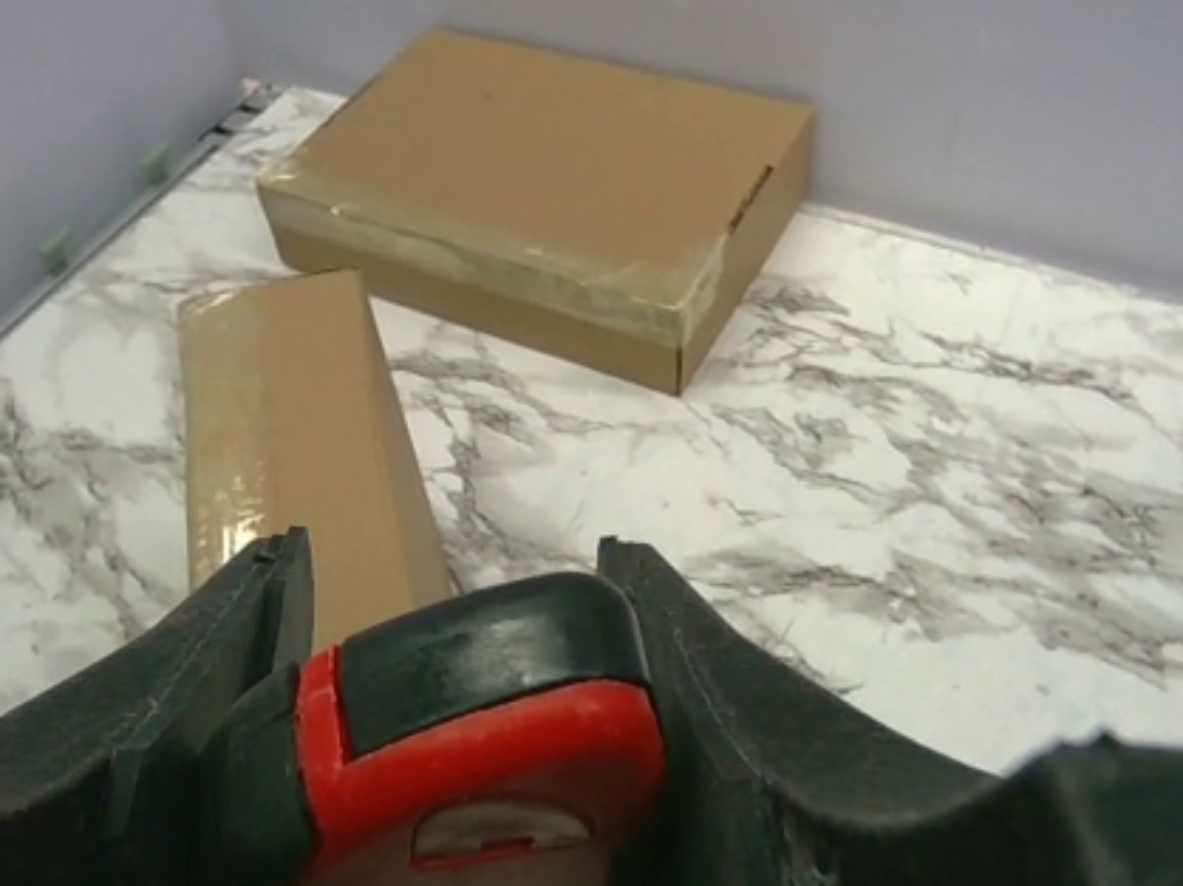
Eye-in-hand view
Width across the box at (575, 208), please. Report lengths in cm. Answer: About 26.3 centimeters, judging by the image.
